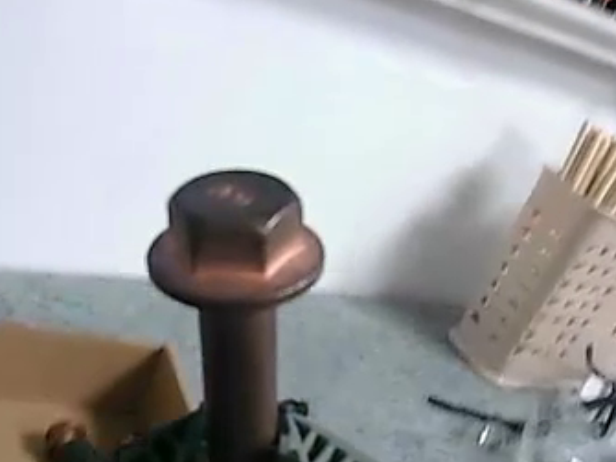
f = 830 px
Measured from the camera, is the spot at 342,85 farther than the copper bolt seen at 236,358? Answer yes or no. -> Yes
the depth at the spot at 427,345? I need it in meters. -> 0.613 metres
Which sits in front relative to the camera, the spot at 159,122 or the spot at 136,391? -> The spot at 136,391
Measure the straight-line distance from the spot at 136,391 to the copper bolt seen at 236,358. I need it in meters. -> 0.331 metres
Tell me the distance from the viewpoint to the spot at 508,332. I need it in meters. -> 0.593 metres
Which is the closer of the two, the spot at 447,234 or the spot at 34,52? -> The spot at 34,52
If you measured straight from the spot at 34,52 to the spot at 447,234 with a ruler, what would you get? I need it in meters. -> 0.340 metres
